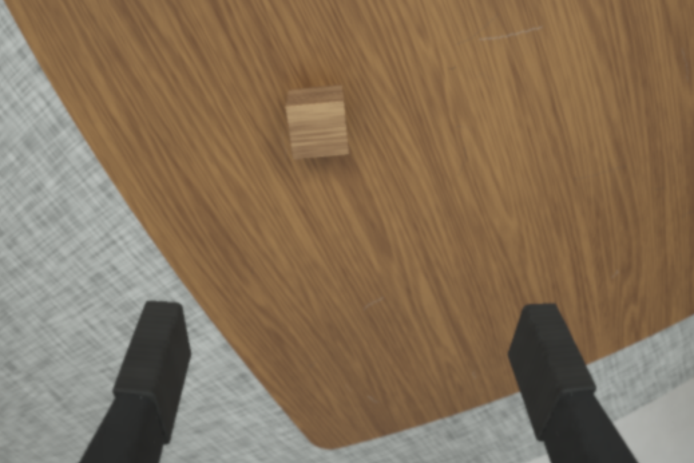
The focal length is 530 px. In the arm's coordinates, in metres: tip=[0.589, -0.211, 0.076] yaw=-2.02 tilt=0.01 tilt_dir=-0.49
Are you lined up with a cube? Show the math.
Cube: pixel (317, 122)
Spot straight below the gripper: (339, 139)
Gap right in the image ≈ -0.010 m
Gap up in the image ≈ 0.007 m
Image right, in the arm's axes = (cos(yaw), sin(yaw)) = (cos(-2.02), sin(-2.02)) = (-0.434, -0.901)
Image up, in the arm's axes = (-sin(yaw), cos(yaw)) = (0.901, -0.434)
Move = gap right * image right + gap up * image up = -0.010 * (-0.434, -0.901) + 0.007 * (0.901, -0.434) = (0.011, 0.006) m
Goal = tip + move = (0.589, -0.211) + (0.011, 0.006) = (0.600, -0.205) m
Length of the move = sqrt(0.011^2 + 0.006^2) = 0.013 m
Lined up (within 0.02 m)? 0.013 < 0.02, so yes
